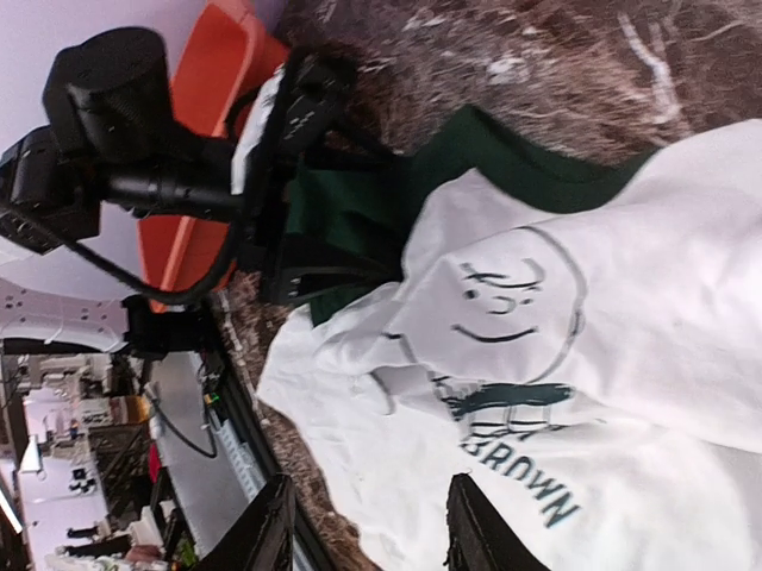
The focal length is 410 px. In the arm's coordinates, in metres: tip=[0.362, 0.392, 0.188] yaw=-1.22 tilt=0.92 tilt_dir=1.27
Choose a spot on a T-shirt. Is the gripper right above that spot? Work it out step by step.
T-shirt: at (567, 357)
Where the gripper would land: (569, 393)
Error right in the image ≈ 0.003 m
Error up in the image ≈ 0.021 m
Image right, in the arm's axes = (cos(yaw), sin(yaw)) = (cos(-1.22), sin(-1.22)) = (0.344, -0.939)
Image up, in the arm's axes = (-sin(yaw), cos(yaw)) = (0.939, 0.344)
Move = error right · image right + error up · image up = 0.003 · (0.344, -0.939) + 0.021 · (0.939, 0.344) = (0.021, 0.004) m
New position = tip + move = (0.362, 0.392) + (0.021, 0.004) = (0.383, 0.396) m
Distance to move = √(0.021² + 0.004²) = 0.021 m
Lined up (within 0.02 m)? 0.021 ≥ 0.02, so no
